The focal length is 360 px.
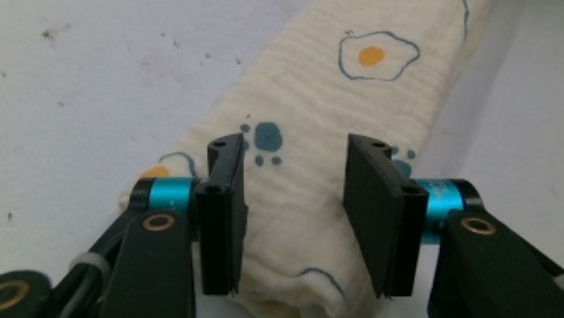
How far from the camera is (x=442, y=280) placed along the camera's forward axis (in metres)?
0.073

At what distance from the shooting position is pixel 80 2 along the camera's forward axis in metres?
0.168

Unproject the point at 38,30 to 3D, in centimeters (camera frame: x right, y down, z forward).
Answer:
(-11.2, -5.9, 15.6)

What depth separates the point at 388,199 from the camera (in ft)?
0.244

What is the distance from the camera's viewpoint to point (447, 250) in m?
0.071

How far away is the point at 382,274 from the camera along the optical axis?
0.253 ft

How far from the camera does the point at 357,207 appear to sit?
91 mm

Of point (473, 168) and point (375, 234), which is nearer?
point (375, 234)

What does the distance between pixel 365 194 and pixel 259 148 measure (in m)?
0.037

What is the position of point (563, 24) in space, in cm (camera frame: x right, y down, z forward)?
(15.0, -7.3, 19.8)

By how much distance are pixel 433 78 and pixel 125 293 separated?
4.59 inches

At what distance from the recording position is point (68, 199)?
0.381 feet

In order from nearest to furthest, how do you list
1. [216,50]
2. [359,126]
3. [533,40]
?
[359,126], [216,50], [533,40]

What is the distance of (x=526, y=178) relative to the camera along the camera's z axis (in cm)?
14.2

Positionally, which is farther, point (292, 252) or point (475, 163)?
point (475, 163)

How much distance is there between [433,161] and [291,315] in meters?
0.084

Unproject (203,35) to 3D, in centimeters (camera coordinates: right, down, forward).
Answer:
(-3.7, -5.8, 16.4)

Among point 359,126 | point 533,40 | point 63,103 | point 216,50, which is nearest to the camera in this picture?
point 359,126

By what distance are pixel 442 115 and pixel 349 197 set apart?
0.265ft

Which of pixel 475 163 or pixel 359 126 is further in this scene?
pixel 475 163

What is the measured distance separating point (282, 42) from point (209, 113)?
47mm

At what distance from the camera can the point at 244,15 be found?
6.88 inches

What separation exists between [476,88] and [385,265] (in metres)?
0.123
